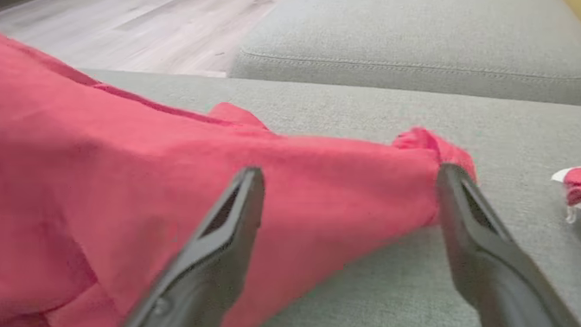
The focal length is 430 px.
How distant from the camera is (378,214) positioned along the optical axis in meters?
0.19

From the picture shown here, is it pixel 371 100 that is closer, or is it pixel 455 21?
pixel 371 100

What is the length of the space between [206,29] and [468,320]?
1.73 metres

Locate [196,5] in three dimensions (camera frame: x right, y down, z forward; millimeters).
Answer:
(-442, -751, 2062)

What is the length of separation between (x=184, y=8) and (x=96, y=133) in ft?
6.75

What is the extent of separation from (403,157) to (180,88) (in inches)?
11.15

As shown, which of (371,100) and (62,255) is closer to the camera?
(62,255)

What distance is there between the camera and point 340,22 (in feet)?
2.06

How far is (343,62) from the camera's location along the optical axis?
0.57 metres

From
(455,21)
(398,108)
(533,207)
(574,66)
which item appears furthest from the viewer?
(455,21)

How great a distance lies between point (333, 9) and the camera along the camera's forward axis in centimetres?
66.3

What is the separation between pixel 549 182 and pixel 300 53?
0.40 metres

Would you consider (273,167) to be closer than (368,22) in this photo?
Yes

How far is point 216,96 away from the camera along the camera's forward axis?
40.2 centimetres

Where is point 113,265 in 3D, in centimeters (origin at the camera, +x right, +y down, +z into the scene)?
(-6.5, 3.8, 16.9)

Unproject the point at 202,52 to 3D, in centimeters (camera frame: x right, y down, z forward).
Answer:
(-30.9, -39.7, 155.3)

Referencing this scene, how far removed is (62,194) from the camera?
6.96 inches

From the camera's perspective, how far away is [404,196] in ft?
0.66

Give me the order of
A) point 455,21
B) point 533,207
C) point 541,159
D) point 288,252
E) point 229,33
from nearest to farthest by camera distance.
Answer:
point 288,252
point 533,207
point 541,159
point 455,21
point 229,33

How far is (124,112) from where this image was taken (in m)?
0.18

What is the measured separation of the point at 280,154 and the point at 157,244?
0.193ft

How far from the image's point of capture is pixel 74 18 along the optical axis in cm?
199.8

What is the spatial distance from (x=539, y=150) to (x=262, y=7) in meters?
1.86
